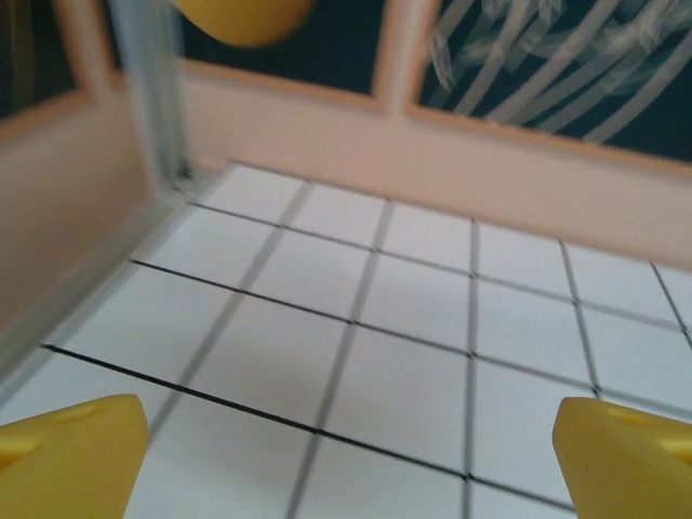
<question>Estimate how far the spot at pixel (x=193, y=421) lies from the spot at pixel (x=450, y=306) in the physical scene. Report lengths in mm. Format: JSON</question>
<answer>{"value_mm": 231}</answer>
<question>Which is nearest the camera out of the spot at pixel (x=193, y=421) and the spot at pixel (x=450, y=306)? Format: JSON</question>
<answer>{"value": "spot at pixel (x=193, y=421)"}</answer>
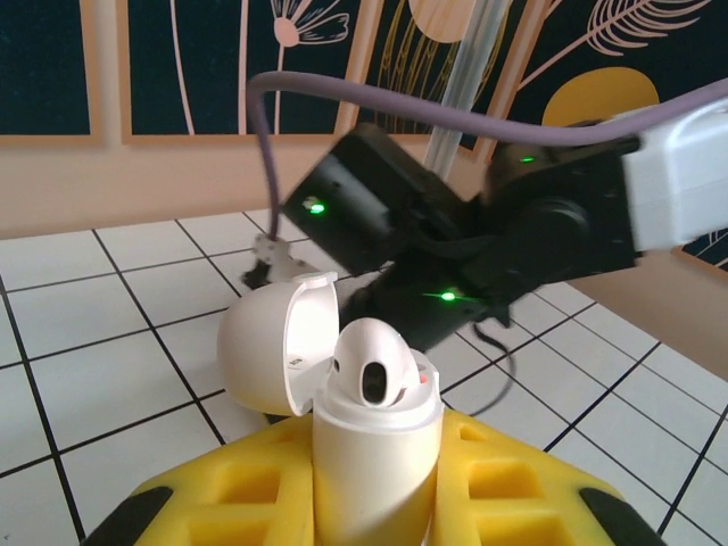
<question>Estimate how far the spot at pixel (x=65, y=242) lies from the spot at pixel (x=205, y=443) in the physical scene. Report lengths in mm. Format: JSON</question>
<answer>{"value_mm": 317}</answer>
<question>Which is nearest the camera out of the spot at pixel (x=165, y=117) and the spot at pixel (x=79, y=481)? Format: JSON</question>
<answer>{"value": "spot at pixel (x=79, y=481)"}</answer>
